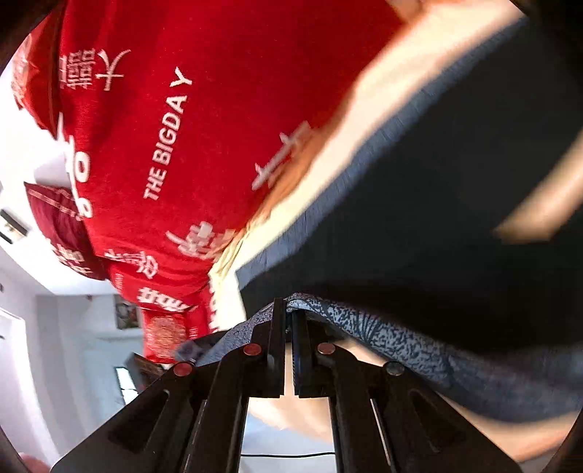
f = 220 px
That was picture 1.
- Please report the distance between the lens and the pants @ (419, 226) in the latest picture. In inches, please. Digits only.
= 7.0
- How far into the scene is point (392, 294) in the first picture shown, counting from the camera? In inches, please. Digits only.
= 7.9
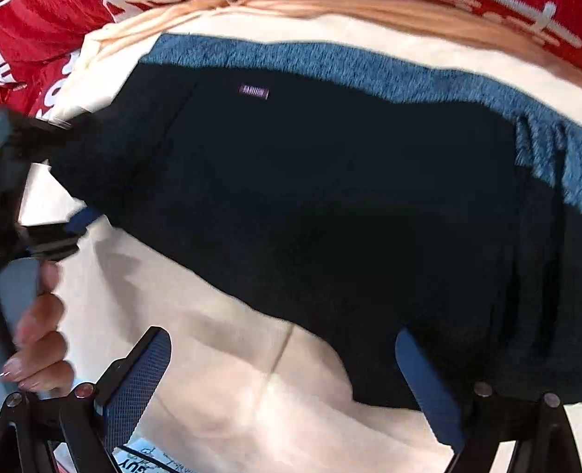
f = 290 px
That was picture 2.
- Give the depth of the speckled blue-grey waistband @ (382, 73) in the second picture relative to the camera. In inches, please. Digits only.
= 6.7
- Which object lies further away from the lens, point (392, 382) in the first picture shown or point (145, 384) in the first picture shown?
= point (145, 384) in the first picture shown
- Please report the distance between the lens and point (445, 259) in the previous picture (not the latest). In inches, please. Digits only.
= 6.2
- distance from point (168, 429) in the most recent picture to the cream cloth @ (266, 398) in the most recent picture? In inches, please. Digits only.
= 3.7
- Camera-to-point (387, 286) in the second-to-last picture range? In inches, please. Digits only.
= 8.1
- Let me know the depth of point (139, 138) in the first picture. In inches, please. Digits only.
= 10.1
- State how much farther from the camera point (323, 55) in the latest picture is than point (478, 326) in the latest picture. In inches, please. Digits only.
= 2.4
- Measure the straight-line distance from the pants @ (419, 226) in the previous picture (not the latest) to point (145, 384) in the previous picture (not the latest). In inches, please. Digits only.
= 14.3
